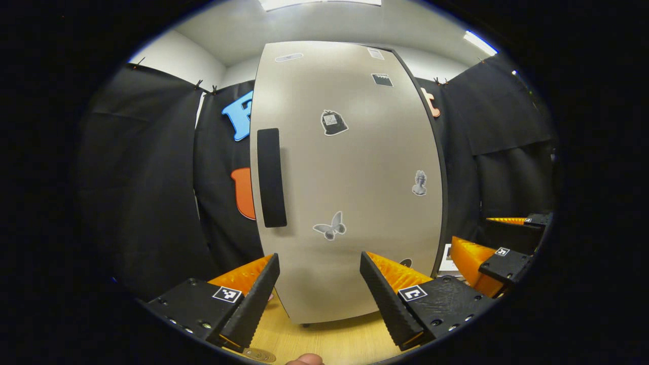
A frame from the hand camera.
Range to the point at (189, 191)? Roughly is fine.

62 cm

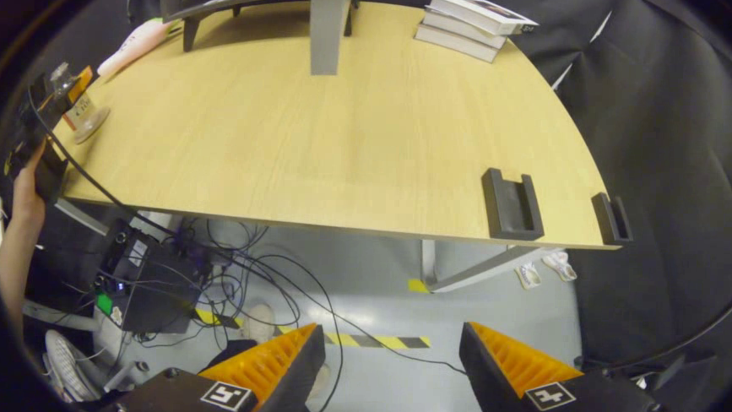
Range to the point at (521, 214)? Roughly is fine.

21 cm

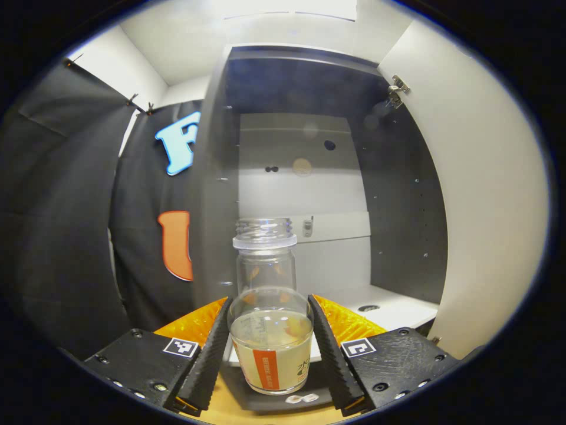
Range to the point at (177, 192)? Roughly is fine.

62 cm

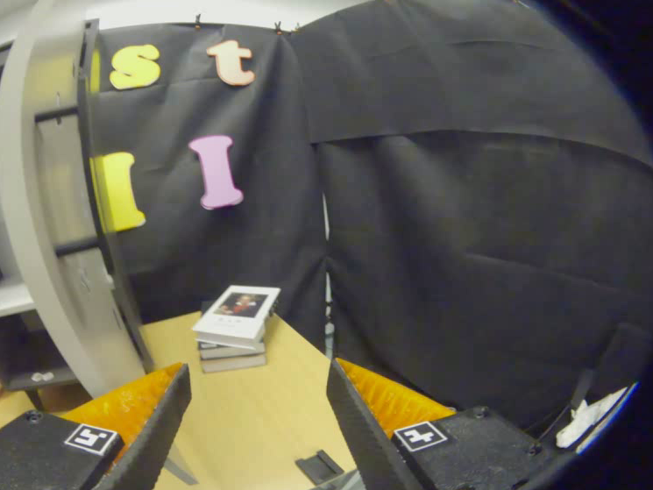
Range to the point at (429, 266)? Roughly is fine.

97 cm

